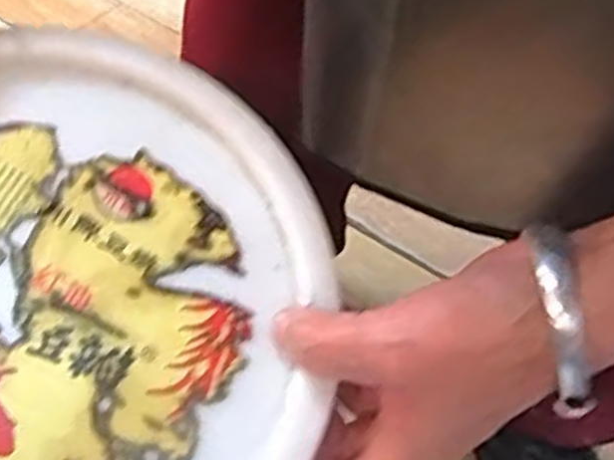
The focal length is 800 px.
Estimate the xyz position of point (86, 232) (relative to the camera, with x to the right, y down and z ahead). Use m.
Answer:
(-0.091, 0.001, 0.319)

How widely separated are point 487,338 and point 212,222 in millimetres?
119

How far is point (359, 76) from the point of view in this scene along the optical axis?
0.473 metres

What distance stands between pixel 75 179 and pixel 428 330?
6.03 inches

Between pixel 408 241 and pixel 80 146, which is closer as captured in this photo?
pixel 80 146

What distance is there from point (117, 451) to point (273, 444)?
58mm

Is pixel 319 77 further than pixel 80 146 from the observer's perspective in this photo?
Yes

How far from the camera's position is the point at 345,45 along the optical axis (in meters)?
0.463

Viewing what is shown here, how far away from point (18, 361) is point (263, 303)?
0.100 m

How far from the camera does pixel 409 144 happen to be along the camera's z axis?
0.496 m

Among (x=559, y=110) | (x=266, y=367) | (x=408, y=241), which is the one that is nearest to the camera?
(x=266, y=367)

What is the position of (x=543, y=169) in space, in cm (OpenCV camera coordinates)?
(13.1, -3.5, 48.9)

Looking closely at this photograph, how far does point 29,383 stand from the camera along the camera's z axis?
0.956ft

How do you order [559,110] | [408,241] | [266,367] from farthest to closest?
1. [408,241]
2. [559,110]
3. [266,367]

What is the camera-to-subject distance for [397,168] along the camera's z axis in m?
0.509

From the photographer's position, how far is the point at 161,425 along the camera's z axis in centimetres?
30.0

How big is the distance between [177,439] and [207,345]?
0.038m

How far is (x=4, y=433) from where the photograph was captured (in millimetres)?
282

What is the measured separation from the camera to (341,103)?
19.35 inches

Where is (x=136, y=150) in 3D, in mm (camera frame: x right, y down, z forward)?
(-74, -34, 338)

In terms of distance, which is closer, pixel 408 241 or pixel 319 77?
pixel 319 77

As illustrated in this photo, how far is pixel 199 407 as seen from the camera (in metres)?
0.308

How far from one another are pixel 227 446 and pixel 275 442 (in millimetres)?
19
